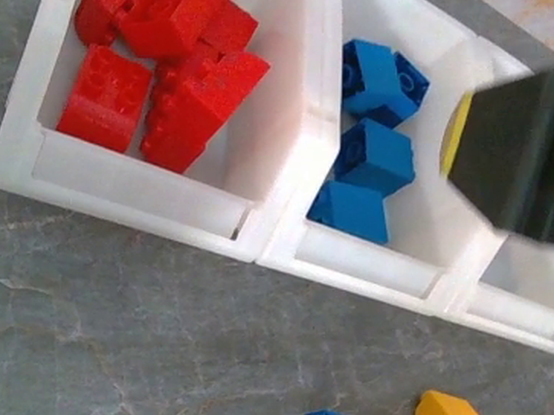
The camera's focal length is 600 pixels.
The depth at the surface at [399, 337] is 35.7 centimetres.
The depth at the surface at [31, 118] is 23.1 centimetres.
The depth at the surface at [493, 191] is 20.8 centimetres.
The depth at the surface at [452, 150] is 22.8 centimetres.
The depth at the surface at [487, 321] is 35.4 centimetres.
The depth at the surface at [389, 266] is 31.6 centimetres.
In this image, the depth of the surface at [435, 154] is roughly 37.2 centimetres.
